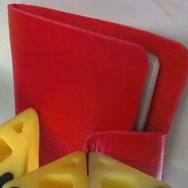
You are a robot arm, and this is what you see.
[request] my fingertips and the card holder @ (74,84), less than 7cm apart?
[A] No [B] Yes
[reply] B
